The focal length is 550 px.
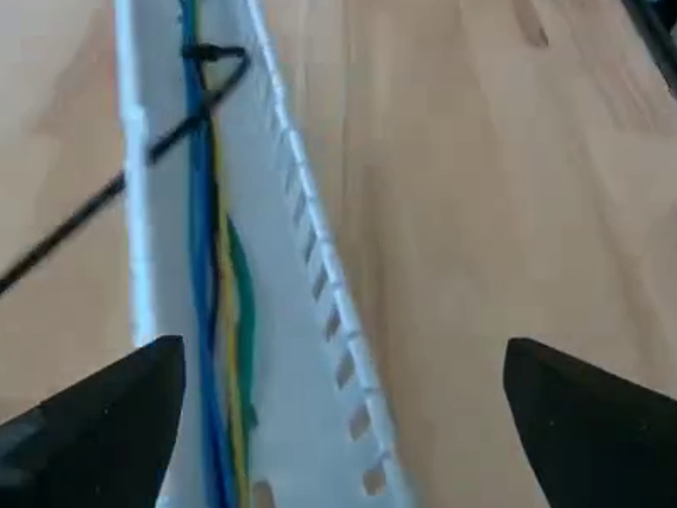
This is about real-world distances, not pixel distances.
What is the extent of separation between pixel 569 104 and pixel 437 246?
5.16 inches

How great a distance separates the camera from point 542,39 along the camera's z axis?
328 millimetres

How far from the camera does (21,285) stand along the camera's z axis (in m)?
0.18

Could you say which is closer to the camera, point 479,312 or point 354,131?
point 479,312

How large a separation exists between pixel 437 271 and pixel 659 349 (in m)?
0.09

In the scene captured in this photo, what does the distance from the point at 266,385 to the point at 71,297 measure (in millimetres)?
73

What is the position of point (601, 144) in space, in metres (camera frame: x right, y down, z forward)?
(0.129, -0.054, 0.280)

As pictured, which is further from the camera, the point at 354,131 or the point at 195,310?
the point at 354,131

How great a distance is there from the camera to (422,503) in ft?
0.55

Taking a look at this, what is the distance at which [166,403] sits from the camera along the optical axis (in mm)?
92

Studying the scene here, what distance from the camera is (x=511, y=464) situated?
179 millimetres

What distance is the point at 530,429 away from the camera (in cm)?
9.8

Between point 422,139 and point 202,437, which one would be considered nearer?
point 202,437

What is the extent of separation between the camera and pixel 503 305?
0.699 ft

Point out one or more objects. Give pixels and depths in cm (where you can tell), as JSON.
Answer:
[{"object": "slotted white plastic channel", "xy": [317, 276]}, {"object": "stiff black ziptie", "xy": [4, 285], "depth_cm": 17.9}]

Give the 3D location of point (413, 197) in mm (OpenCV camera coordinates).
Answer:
(31, -24, 236)

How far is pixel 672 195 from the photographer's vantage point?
0.27 metres
